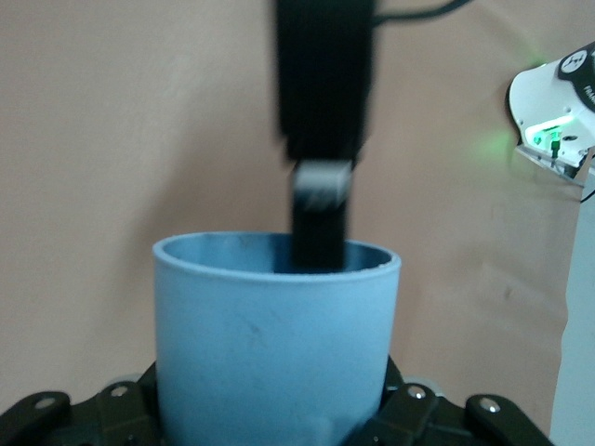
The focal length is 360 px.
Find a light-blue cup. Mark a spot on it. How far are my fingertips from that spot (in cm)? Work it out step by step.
Where the fingertips would meet: at (277, 363), depth: about 16.4 cm
Light-blue cup: at (273, 350), depth: about 8.7 cm
Ahead = object depth - fingertip depth = 8.7 - 16.4 = -7.7 cm
Right of the fingertips: about 0.4 cm
Down from the fingertips: about -3.2 cm
Total distance = sqrt(ahead^2 + right^2 + down^2) = sqrt((-7.7)^2 + 0.4^2 + (-3.2)^2) = 8.3 cm
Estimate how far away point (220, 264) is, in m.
0.141
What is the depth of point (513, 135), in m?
0.698
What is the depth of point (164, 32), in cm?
47.6
